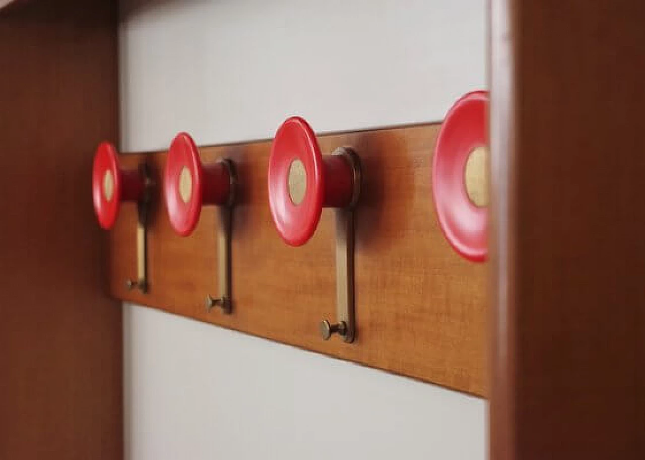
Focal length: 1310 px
| the red painted wood knob at 463,176 estimated length (inches) | 3.3 |
| max dimension of the brass center disc on knob at 477,177 (inches) | 1.2 |
| true length of the brass hardware at 345,259 (inches) | 4.6 |
| the brass hardware at 345,259 distance from viewpoint (inches) | 32.1 |
